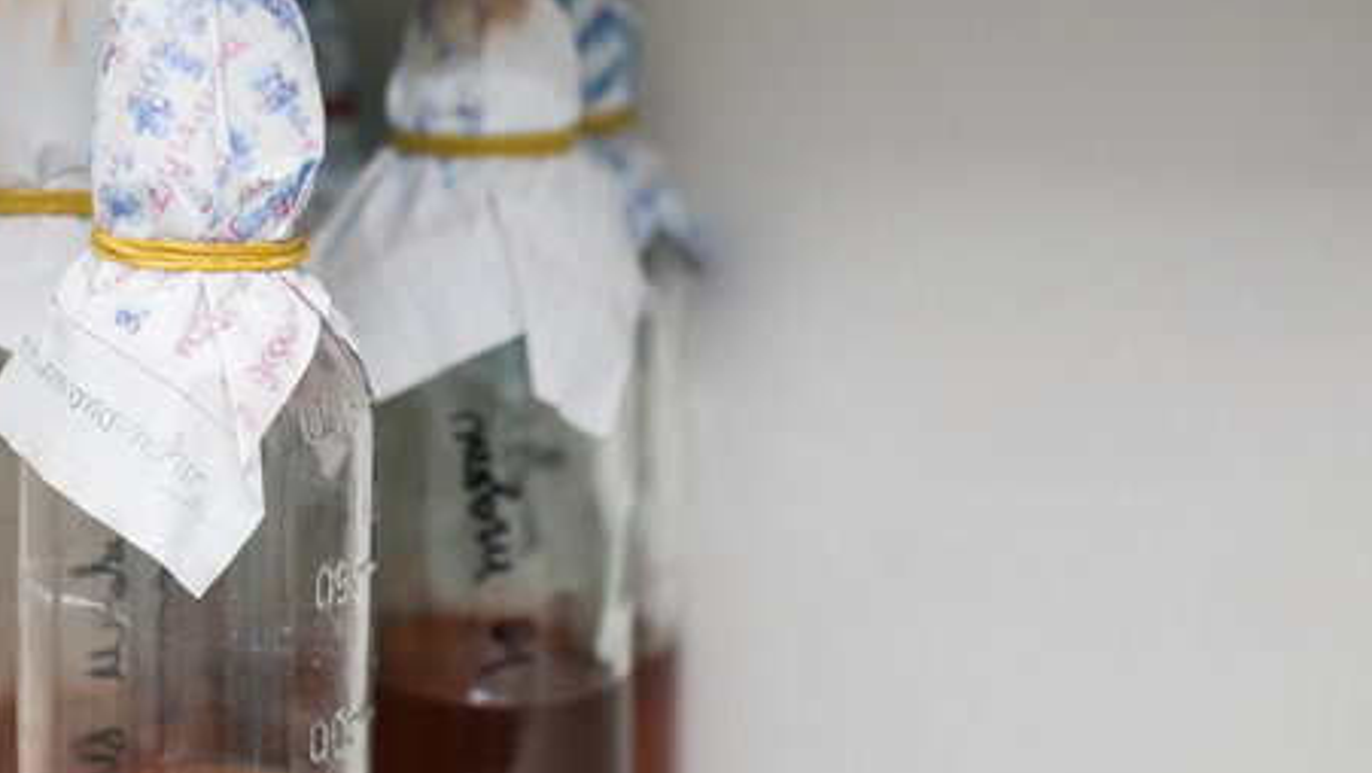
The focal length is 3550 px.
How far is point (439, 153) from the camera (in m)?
0.669
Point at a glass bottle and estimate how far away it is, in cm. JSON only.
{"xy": [658, 543], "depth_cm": 76.8}
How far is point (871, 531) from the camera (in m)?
0.782
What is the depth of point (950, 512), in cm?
77.5
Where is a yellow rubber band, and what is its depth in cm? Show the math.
Location: (199, 254)
Endpoints: (92, 251), (305, 257)
Size in pixels = √((305 - 92)² + (257 - 251)²) = 213 px
Real size ≈ 3.4 cm
Distance from the camera = focal length · real size / size in pixels = 3550 · 3.4 / 213 = 56.7 cm
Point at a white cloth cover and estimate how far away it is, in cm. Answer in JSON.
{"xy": [174, 336], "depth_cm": 56.1}
